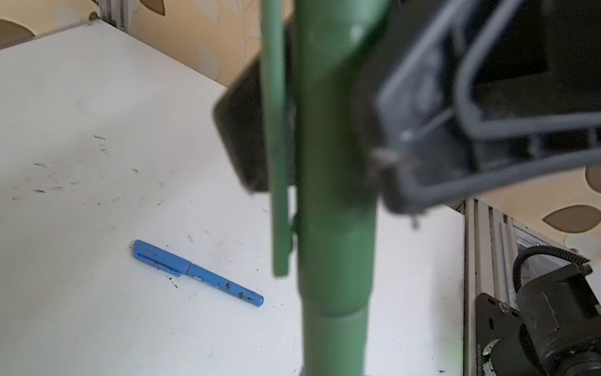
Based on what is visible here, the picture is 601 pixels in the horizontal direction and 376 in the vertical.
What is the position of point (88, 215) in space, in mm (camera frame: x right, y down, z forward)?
(-216, 27, 391)

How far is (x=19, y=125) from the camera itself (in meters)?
0.45

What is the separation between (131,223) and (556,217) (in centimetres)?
66.7

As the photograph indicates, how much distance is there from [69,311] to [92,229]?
0.08m

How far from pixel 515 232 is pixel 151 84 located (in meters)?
0.64

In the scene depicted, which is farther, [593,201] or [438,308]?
[593,201]

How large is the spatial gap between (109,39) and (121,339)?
1.617ft

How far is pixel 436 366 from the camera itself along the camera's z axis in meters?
0.38

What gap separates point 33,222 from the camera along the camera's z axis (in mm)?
370

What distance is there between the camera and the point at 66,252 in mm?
358

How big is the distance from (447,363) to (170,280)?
310mm

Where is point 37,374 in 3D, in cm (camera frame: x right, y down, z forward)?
(-19.6, 13.1, 28.7)

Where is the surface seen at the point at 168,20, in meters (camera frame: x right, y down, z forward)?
(-0.239, -0.289, 0.693)

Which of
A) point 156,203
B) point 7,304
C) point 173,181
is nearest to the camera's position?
point 7,304

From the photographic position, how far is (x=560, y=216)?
1.952 ft

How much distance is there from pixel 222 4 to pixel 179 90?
0.556 ft

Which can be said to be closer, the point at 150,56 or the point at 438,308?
the point at 438,308

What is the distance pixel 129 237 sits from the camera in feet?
1.27

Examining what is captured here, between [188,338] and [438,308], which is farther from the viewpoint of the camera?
[438,308]

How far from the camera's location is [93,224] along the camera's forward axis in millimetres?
386

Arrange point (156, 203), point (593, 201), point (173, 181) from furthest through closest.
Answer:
point (593, 201)
point (173, 181)
point (156, 203)

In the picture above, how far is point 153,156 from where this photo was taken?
47.4 cm

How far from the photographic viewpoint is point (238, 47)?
666 mm
